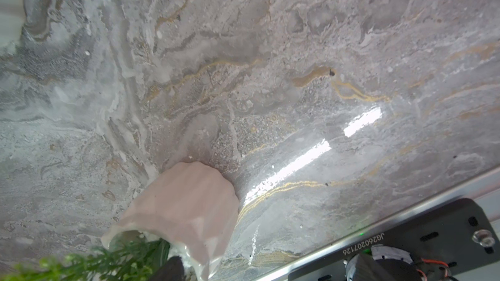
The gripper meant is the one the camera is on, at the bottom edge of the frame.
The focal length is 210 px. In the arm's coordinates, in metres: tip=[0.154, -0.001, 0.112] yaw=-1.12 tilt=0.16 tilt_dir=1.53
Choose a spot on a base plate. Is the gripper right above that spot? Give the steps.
Base plate: pixel (444, 221)
Spot straight below the gripper: (284, 162)
Offset right in the image ≈ 0.141 m
Offset up in the image ≈ -0.039 m
Image right, in the arm's axes = (cos(yaw), sin(yaw)) = (cos(-1.12), sin(-1.12)) = (0.436, -0.900)
Image up, in the arm's axes = (-sin(yaw), cos(yaw)) = (0.900, 0.436)
Move = offset right × image right + offset up × image up = 0.141 × (0.436, -0.900) + (-0.039) × (0.900, 0.436) = (0.026, -0.144) m
New position = tip + move = (0.154, -0.001) + (0.026, -0.144) = (0.180, -0.145) m
Length of the move = √(0.026² + (-0.144)²) = 0.146 m
Lined up (within 0.02 m)? 0.146 ≥ 0.02, so no
